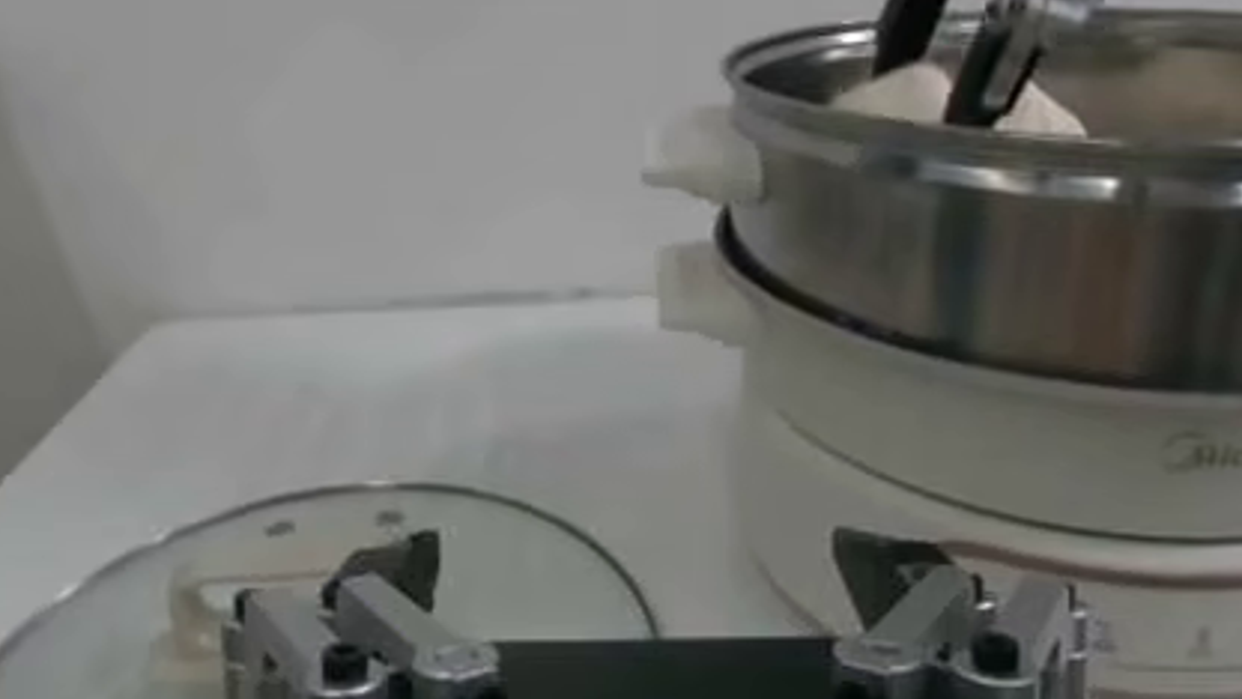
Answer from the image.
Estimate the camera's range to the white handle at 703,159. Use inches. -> 14.6 inches
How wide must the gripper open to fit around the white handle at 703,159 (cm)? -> 4.3 centimetres
